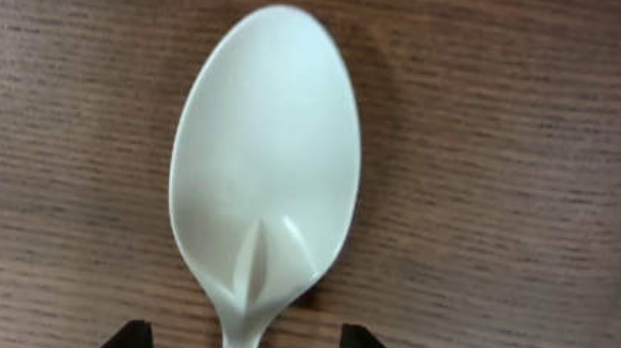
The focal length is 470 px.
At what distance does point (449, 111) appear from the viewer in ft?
0.337

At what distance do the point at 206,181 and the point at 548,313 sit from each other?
81mm

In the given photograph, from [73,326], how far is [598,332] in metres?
0.121

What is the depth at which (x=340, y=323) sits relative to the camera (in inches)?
4.39

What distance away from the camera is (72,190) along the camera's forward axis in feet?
0.337

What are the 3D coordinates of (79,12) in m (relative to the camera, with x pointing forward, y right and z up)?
(0.095, -0.049, 0.035)

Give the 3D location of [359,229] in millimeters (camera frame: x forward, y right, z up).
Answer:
(107, 10, -12)

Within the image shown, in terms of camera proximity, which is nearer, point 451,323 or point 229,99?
point 229,99

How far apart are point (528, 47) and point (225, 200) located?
0.223 ft

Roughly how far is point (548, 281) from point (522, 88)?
43 mm

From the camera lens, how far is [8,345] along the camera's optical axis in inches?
4.33

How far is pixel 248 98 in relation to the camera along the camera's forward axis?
8.7 centimetres

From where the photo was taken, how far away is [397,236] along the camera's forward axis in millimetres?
108

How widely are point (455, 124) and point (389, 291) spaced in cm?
4.0

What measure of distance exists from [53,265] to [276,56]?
74 mm

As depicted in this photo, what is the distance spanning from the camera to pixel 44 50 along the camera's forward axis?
9.6cm

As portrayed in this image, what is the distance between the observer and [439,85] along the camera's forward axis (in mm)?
102

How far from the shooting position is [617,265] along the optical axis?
0.111m

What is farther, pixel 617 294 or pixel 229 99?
pixel 617 294

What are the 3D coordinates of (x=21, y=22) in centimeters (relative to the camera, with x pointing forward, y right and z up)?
(9.5, -6.3, 3.3)
